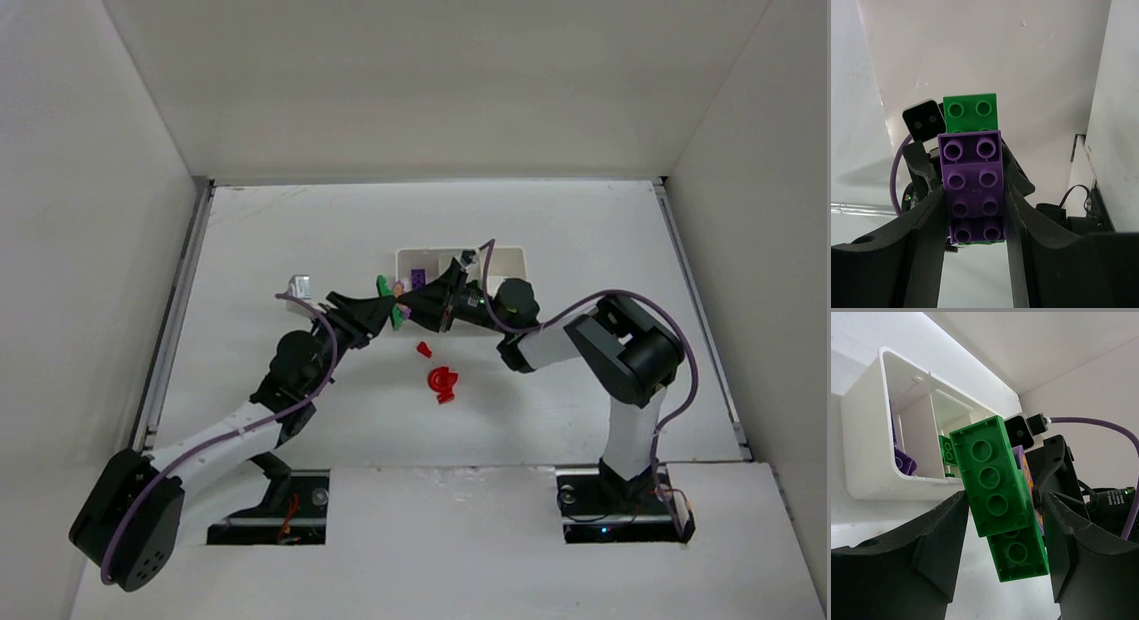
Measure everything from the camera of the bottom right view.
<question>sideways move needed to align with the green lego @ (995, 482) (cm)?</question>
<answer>0.8cm left</answer>
